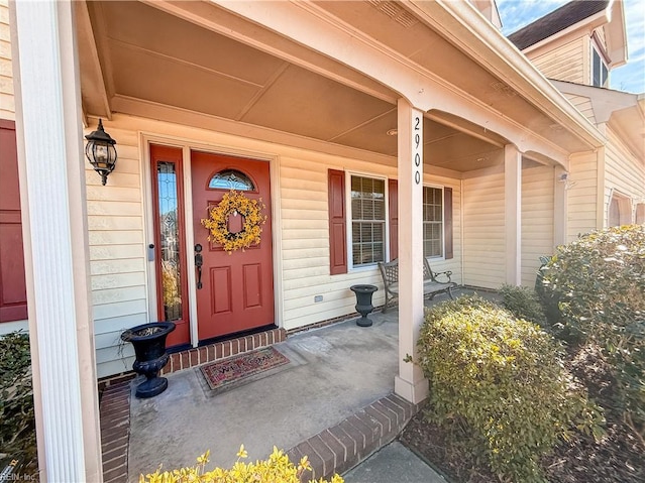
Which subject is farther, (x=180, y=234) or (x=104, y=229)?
(x=180, y=234)

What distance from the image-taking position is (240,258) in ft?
10.4

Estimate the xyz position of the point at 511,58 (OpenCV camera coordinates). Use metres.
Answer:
(1.61, -1.56, 2.24)

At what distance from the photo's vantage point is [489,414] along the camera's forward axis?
167 cm

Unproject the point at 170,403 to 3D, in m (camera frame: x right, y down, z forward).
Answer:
(-1.25, 1.34, 2.14)

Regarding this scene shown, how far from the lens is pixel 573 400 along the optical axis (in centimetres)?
171

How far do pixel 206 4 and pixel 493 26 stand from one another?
2.07 m

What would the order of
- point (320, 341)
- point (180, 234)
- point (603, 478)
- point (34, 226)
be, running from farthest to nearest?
point (320, 341) > point (180, 234) > point (603, 478) > point (34, 226)

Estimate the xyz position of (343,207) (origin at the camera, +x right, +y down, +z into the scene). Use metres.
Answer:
(0.33, -0.53, 4.09)

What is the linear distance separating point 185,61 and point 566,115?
435 centimetres

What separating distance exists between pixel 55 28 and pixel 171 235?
202 centimetres

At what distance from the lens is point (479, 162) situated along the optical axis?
200 inches

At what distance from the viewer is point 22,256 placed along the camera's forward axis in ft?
6.13

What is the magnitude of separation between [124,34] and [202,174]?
4.63ft

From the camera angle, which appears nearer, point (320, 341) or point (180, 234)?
point (180, 234)

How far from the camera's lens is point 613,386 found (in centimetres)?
202

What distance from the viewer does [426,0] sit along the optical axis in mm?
1566

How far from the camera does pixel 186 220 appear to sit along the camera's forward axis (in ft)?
9.07

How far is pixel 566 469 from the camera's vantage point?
173cm

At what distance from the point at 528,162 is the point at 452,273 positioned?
8.59 feet

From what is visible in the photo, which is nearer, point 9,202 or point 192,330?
point 9,202

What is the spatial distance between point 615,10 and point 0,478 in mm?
11556

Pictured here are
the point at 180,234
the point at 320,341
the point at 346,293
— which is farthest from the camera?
the point at 346,293
